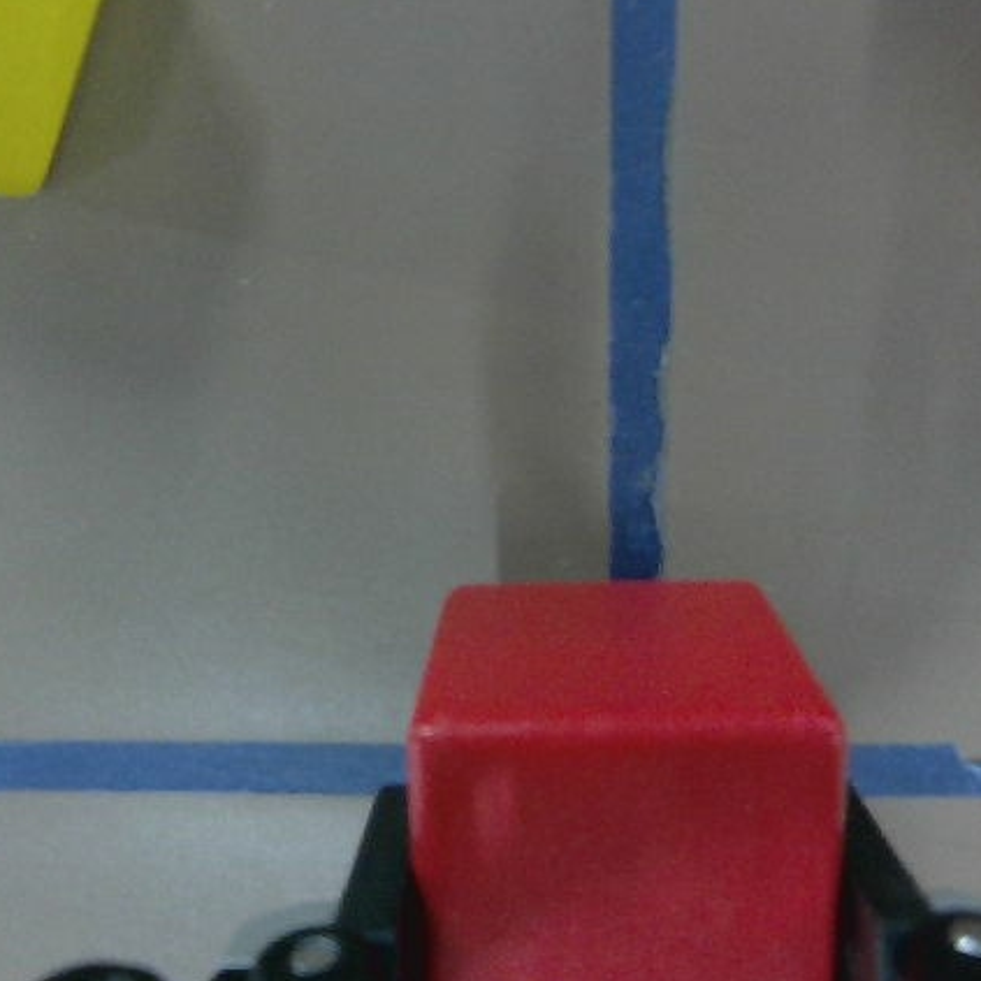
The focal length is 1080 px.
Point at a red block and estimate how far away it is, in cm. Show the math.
Position in the image: (627, 747)
Edge pixels: (411, 795), (843, 795)
Apparent size = 843 − 411 = 432 px
Actual size ≈ 5.1 cm
Distance from the camera = focal length × actual size ÷ apparent size = 1080 × 5.1 ÷ 432 = 12.8 cm
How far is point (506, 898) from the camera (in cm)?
12.8
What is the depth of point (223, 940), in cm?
20.4
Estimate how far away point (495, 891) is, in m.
0.127
